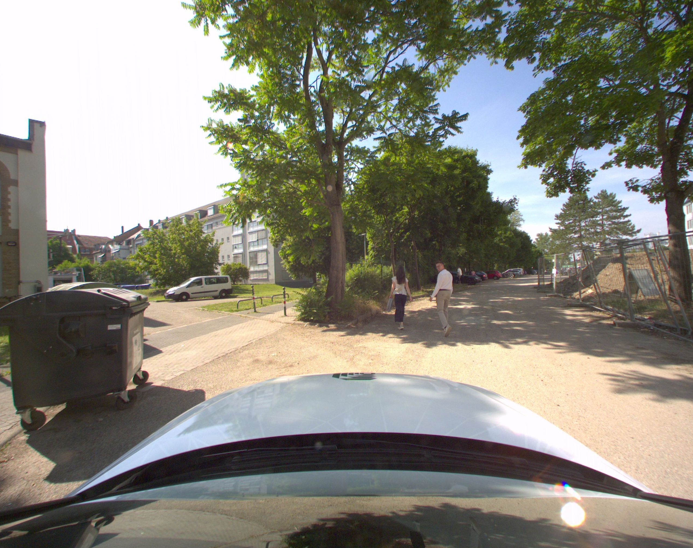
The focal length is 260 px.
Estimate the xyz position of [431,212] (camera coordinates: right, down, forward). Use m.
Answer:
(5.21, -3.72, 16.10)

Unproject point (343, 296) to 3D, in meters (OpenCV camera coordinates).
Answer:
(-0.12, 0.74, 8.71)

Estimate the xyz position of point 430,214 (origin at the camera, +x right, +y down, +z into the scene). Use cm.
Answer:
(529, -368, 1636)

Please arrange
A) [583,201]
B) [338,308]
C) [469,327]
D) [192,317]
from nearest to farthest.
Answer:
[469,327] → [338,308] → [192,317] → [583,201]

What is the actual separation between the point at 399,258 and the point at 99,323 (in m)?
27.6

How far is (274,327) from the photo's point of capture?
7.79 metres

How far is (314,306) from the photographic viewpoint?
8.13 m

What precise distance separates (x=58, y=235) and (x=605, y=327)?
71.0ft

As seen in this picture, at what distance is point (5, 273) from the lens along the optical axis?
11.5 metres

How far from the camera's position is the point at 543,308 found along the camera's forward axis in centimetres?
899

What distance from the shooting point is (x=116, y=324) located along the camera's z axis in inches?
121

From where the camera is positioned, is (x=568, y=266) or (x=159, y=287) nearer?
(x=568, y=266)

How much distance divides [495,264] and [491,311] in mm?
52578

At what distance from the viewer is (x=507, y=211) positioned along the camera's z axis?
1880 cm

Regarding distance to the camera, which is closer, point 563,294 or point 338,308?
point 338,308

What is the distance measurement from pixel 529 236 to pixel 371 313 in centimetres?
7542

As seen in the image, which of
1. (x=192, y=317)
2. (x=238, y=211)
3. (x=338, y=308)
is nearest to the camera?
(x=338, y=308)

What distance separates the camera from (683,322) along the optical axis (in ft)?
16.7

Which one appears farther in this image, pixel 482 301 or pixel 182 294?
pixel 182 294

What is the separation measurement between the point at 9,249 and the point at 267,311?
37.8ft

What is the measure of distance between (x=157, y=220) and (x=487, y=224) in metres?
81.3

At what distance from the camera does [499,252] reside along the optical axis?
49896 millimetres

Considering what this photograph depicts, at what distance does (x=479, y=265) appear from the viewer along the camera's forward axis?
165 feet
